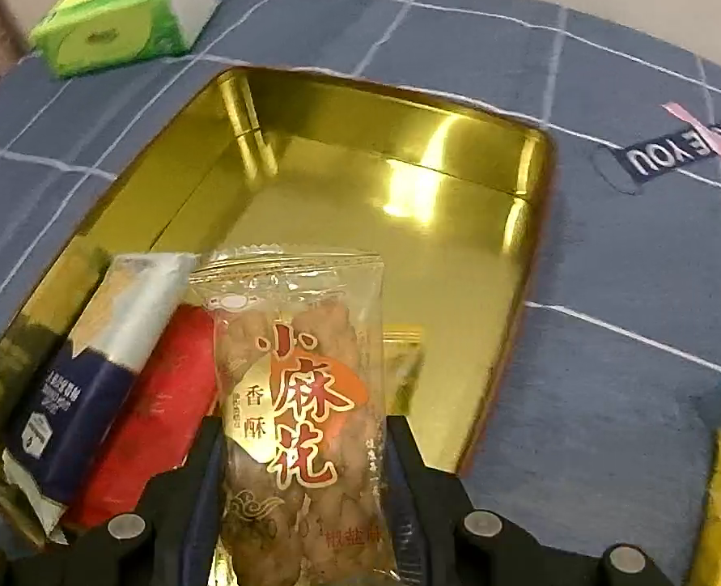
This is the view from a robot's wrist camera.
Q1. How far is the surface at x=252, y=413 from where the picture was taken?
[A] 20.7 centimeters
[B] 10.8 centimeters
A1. B

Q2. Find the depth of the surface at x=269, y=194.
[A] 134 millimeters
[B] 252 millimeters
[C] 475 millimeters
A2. B

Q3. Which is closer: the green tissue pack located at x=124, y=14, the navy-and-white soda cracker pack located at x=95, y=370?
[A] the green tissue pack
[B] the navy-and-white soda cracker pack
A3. B

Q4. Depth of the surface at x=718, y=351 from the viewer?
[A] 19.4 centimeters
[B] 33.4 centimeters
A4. A

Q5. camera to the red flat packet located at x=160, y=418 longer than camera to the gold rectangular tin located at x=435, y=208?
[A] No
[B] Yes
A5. A

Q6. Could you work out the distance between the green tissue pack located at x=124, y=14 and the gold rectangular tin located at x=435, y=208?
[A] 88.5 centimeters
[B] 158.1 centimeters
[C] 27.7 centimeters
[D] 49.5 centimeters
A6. C

